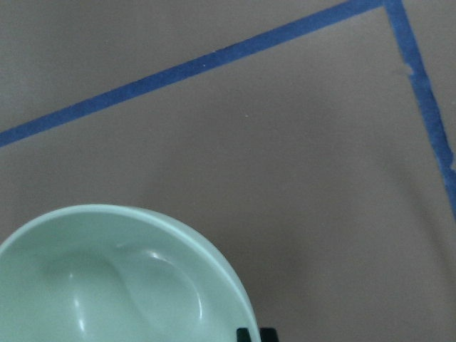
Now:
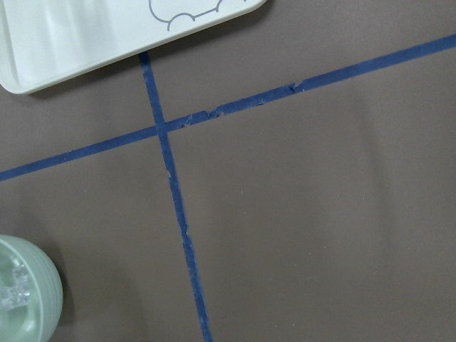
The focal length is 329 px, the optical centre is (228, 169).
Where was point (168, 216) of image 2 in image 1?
[413, 141]
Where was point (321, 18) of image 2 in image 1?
out of view
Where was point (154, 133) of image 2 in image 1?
[378, 3]
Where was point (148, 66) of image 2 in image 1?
out of view
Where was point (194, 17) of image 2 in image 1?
out of view
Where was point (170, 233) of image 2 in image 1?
[419, 170]
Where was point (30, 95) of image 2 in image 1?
out of view
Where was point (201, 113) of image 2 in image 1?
out of view
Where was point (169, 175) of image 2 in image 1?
[412, 71]
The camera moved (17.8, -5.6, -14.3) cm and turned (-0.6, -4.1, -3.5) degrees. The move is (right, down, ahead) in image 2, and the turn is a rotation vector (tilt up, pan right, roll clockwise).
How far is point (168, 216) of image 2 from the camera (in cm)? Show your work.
Match in image 1: (413, 141)
Lens distortion: small
Corrected for the turn = (413, 141) rotated by (0.6, 4.1, 3.5) degrees = (447, 149)
Shift in x = 447 - 168 = 279 px
Pixels from centre = 447 - 228 = 219 px
Depth = (focal length * move right - pixels from centre * move ahead) / shift = (329 * 17.8 - 219 * (-14.3)) / 279 = (5856.2 - (-3131.7)) / 279 = 8987.9 / 279 = 32.2 cm
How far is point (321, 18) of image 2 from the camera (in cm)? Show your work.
Match in image 1: out of view, so can't triangulate
Depth ~ 28.4 cm
